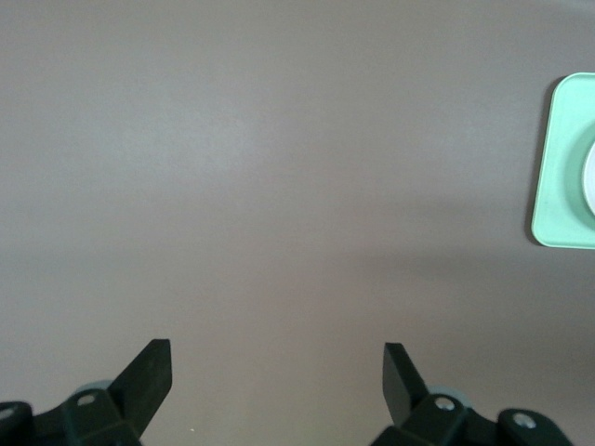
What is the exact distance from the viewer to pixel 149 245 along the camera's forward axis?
61.1 centimetres

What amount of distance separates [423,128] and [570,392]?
1.721 feet

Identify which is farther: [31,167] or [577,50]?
[31,167]

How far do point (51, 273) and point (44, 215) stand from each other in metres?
0.103

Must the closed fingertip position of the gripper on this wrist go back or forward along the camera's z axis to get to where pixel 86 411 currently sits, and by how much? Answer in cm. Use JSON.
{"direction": "back", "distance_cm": 6.5}

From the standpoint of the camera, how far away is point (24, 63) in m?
0.571

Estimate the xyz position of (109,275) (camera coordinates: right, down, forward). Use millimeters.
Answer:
(-332, 84, 622)

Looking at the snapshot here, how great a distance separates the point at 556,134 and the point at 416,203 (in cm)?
23.6

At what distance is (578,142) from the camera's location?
55.6 centimetres

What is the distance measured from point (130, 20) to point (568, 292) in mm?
832

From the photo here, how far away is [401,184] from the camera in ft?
1.899

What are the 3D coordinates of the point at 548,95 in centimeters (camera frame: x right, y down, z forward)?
(38.1, -20.3, 54.9)

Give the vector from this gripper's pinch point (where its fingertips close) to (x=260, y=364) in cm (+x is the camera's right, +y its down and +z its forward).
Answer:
(-6.0, 18.2, 47.3)

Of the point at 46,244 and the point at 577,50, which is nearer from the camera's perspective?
the point at 577,50

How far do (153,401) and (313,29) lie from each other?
21.99 inches

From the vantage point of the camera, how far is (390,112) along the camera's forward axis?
0.562 metres

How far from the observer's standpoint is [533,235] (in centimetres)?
58.1

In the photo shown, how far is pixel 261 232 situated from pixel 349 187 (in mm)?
162

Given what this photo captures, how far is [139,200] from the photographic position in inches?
23.59

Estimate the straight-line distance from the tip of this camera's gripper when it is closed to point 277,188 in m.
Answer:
0.442

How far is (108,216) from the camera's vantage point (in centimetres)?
60.6

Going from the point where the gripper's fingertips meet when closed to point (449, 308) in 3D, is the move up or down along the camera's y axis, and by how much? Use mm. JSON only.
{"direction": "down", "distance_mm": 77}

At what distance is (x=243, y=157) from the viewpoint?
22.90 inches

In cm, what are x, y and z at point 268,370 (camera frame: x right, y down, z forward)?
(-5.7, 25.5, 63.8)

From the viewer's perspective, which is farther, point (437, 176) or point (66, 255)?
point (66, 255)
